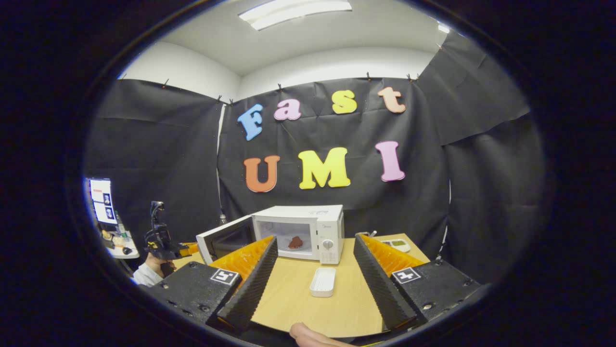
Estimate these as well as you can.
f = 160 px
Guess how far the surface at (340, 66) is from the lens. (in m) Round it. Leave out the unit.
1.14
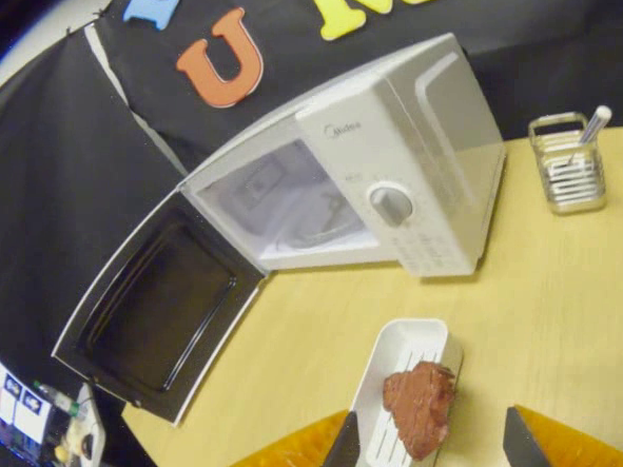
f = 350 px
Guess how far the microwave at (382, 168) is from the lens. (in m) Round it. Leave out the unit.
0.28
